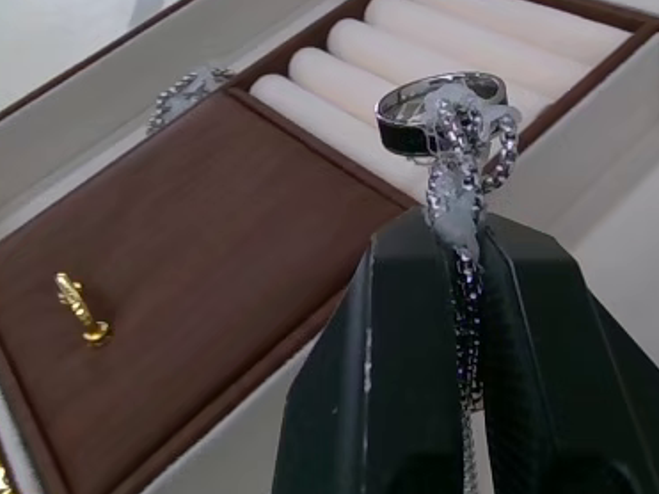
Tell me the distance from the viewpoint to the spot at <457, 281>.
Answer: About 8.4 cm.
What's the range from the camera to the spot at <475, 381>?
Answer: About 8.4 cm.
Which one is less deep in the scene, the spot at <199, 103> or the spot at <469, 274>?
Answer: The spot at <469, 274>.
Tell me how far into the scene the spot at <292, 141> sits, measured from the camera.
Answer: Looks like 16.5 cm.
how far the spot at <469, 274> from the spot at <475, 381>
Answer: 1.3 cm or so.
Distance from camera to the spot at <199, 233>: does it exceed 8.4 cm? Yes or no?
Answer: Yes.
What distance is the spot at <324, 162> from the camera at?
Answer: Estimated at 15.5 cm.
